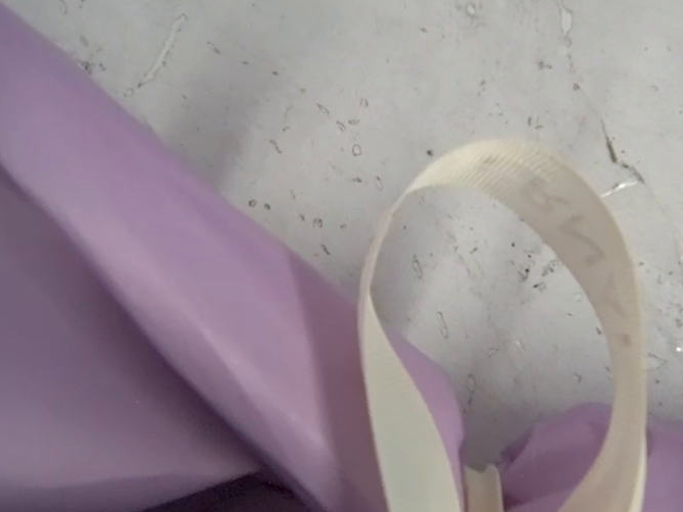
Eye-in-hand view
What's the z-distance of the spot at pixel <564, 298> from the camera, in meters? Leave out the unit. 0.176
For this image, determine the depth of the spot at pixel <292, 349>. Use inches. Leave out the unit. 4.1
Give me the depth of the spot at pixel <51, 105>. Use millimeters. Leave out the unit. 96
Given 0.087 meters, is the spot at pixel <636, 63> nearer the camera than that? Nope.
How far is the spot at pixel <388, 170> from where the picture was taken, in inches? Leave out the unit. 7.1
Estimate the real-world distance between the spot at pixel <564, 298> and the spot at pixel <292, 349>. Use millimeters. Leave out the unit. 98
